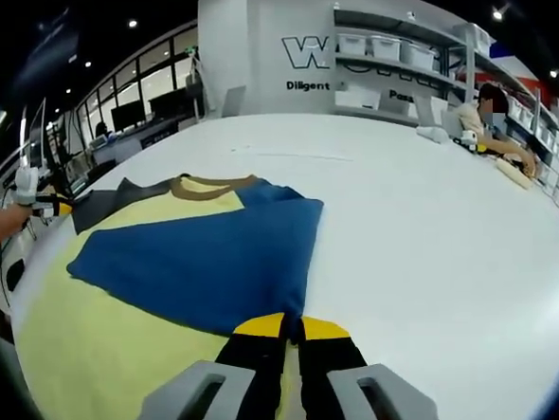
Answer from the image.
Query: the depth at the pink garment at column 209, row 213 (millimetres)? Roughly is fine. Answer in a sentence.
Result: There isn't a pink garment in this view.
Query: Looking at this photo, what's the depth of the white bench at column 414, row 224 (millimetres)? Roughly is fine. Answer in a sentence.
Result: It's roughly 186 mm from the lens.
